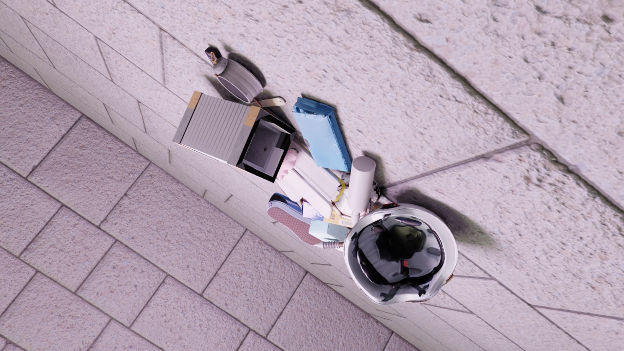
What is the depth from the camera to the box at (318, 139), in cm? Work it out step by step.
Edges: (307, 98), (339, 171)
Actual span parallel to the image plane ≈ 17.7 cm
Span in the image = √((339 - 307)² + (171 - 98)²) = 80 px
Focal length ≈ 450 px
Depth = focal length × actual span / span in the image = 450 × 17.7 / 80 = 99.6 cm
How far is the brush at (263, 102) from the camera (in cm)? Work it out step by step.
Edges: (240, 103), (284, 99)
Actual span parallel to the image plane ≈ 10.6 cm
Span in the image = √((284 - 240)² + (103 - 99)²) = 44 px
Depth = focal length × actual span / span in the image = 450 × 10.6 / 44 = 108.4 cm
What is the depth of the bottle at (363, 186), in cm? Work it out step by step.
Edges: (363, 155), (354, 224)
Actual span parallel to the image plane ≈ 16.2 cm
Span in the image = √((363 - 354)² + (224 - 155)²) = 70 px
Depth = focal length × actual span / span in the image = 450 × 16.2 / 70 = 104.1 cm
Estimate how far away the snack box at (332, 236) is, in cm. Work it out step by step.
Edges: (308, 229), (345, 238)
Actual span parallel to the image plane ≈ 11.4 cm
Span in the image = √((345 - 308)² + (238 - 229)²) = 38 px
Depth = focal length × actual span / span in the image = 450 × 11.4 / 38 = 135.0 cm
